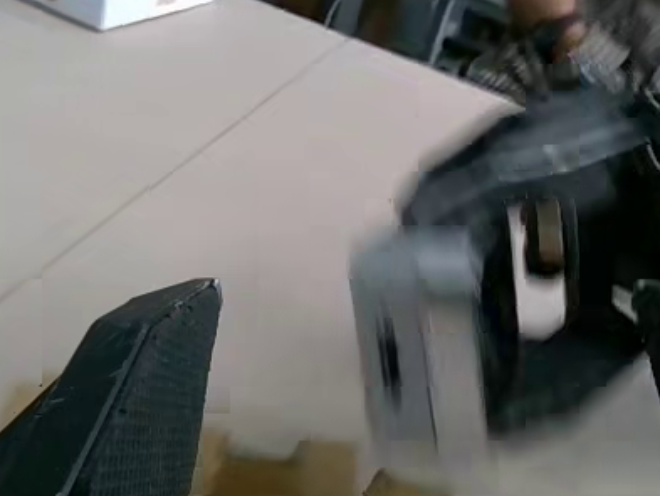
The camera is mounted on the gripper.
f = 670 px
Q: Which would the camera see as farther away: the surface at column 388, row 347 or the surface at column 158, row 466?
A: The surface at column 388, row 347
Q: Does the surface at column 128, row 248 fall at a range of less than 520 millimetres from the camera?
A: Yes
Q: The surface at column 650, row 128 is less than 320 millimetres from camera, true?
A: Yes
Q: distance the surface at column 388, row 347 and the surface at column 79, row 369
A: 54 millimetres
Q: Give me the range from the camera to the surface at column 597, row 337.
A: 143 millimetres
